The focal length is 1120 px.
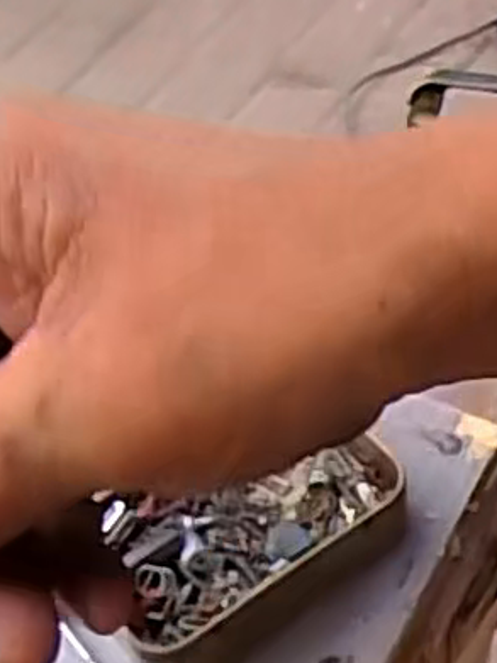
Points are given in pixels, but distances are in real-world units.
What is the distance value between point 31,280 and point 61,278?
10mm

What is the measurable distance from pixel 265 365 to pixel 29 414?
37mm

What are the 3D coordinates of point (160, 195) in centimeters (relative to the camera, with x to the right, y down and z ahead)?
(-1.4, -2.2, 18.4)

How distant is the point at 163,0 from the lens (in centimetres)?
139.4

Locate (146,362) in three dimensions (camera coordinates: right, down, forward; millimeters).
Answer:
(-15, 5, 170)

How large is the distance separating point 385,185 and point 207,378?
0.165ft

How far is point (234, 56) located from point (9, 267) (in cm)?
110.7

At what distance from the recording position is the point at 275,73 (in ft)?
4.086

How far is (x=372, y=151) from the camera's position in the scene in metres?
0.200

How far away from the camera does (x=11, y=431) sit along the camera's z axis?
0.580 ft

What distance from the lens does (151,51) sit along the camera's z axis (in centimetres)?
126.8

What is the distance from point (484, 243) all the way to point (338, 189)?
0.092 feet

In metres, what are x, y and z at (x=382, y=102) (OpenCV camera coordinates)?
(0.141, -0.239, 1.193)

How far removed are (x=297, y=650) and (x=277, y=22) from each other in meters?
1.058

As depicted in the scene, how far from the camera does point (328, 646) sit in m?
0.313

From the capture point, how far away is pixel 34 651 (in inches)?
8.08

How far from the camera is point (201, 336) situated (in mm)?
173

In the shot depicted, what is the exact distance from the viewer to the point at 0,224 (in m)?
0.187
